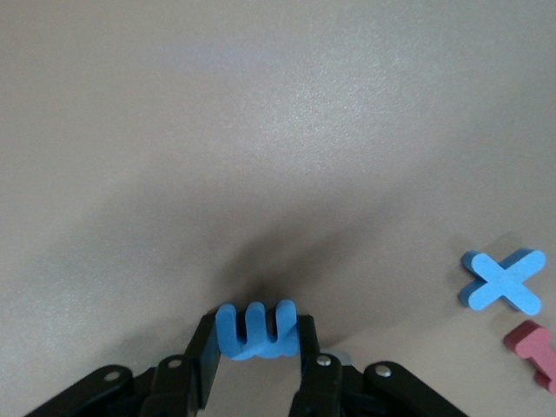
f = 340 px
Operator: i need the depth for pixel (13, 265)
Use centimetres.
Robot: The depth is 15.2 cm.
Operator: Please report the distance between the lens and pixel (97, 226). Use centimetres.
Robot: Roughly 15.0 cm from the viewpoint.
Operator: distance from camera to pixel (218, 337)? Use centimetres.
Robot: That's 14.9 cm.
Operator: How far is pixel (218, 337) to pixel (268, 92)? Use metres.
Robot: About 0.109 m, straight-line.
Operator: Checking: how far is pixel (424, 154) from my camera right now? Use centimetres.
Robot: It's roughly 14.6 cm from the lens.
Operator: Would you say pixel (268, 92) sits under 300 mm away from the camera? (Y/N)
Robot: Y
